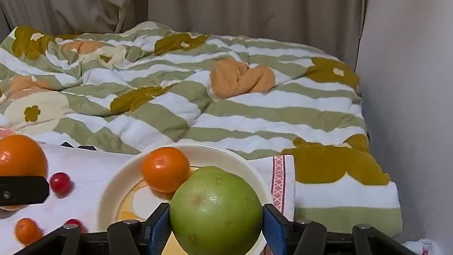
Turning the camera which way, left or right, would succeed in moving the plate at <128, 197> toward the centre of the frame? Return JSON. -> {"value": "left"}
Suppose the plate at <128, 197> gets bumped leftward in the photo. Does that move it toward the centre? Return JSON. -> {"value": "no"}
